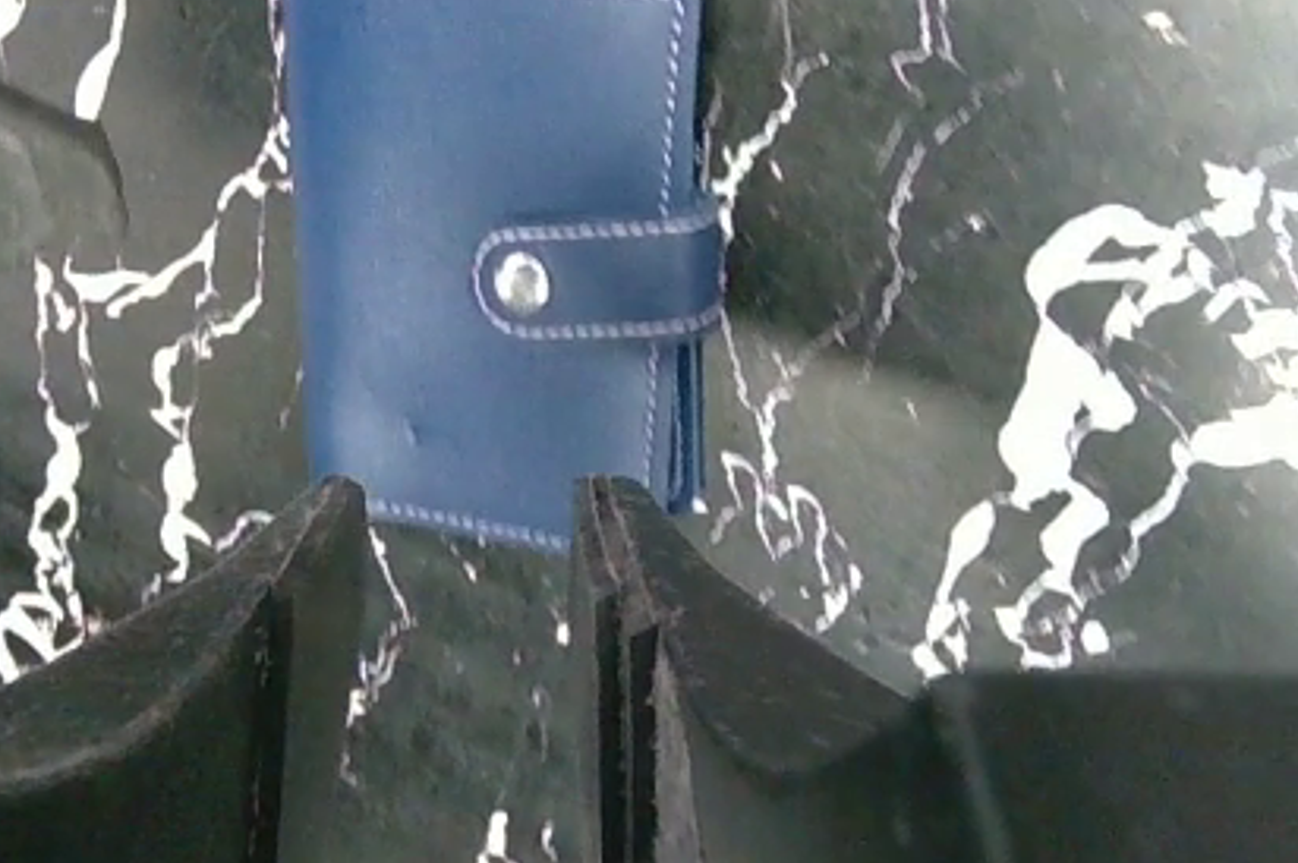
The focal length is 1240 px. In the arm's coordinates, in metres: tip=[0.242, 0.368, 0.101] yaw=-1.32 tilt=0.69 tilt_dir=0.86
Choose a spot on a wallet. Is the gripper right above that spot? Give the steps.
Wallet: at (511, 244)
Where the gripper would land: (638, 347)
Gap right in the image ≈ -0.022 m
Gap up in the image ≈ 0.015 m
Image right, in the arm's axes = (cos(yaw), sin(yaw)) = (cos(-1.32), sin(-1.32)) = (0.248, -0.969)
Image up, in the arm's axes = (-sin(yaw), cos(yaw)) = (0.969, 0.248)
Move = gap right × image right + gap up × image up = -0.022 × (0.248, -0.969) + 0.015 × (0.969, 0.248) = (0.009, 0.025) m
New position = tip + move = (0.242, 0.368) + (0.009, 0.025) = (0.251, 0.393) m
Length of the move = √(0.009² + 0.025²) = 0.027 m
Lined up (within 0.02 m)? 0.027 ≥ 0.02, so no
